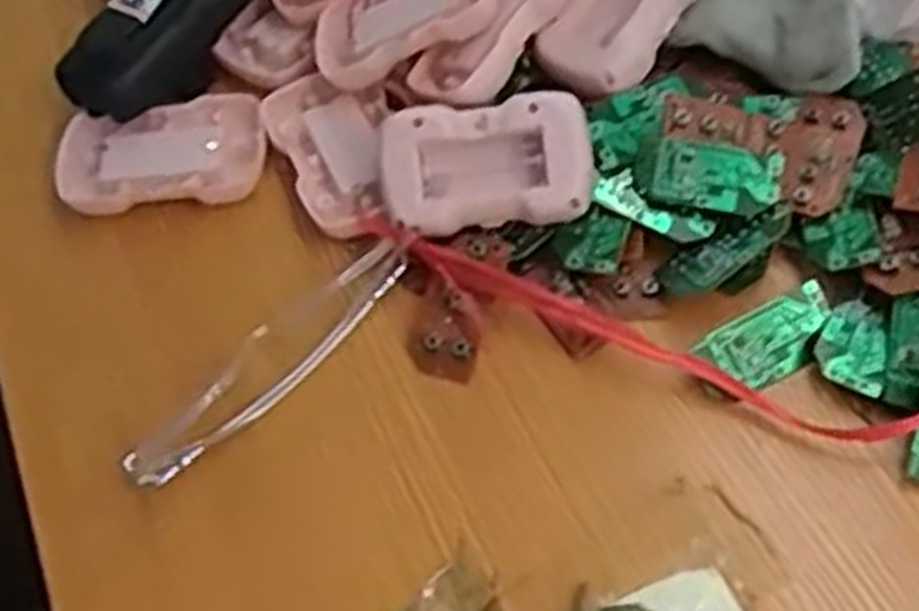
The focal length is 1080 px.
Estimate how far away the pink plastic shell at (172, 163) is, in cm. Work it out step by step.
Opposite edges: (53, 167), (267, 148)
True span ≈ 9.6 cm
Span in pixels = √((267 − 53)² + (167 − 148)²) = 215 px
Distance = focal length × true span ÷ span in pixels = 1080 × 9.6 ÷ 215 = 48.2 cm
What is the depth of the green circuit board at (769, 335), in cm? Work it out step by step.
Opposite edges: (696, 356), (823, 292)
True span ≈ 5.7 cm
Span in pixels = √((823 − 696)² + (356 − 292)²) = 142 px
Distance = focal length × true span ÷ span in pixels = 1080 × 5.7 ÷ 142 = 43.4 cm
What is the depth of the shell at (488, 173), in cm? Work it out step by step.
Opposite edges: (380, 178), (592, 152)
True span ≈ 8.7 cm
Span in pixels = √((592 − 380)² + (178 − 152)²) = 214 px
Distance = focal length × true span ÷ span in pixels = 1080 × 8.7 ÷ 214 = 43.9 cm
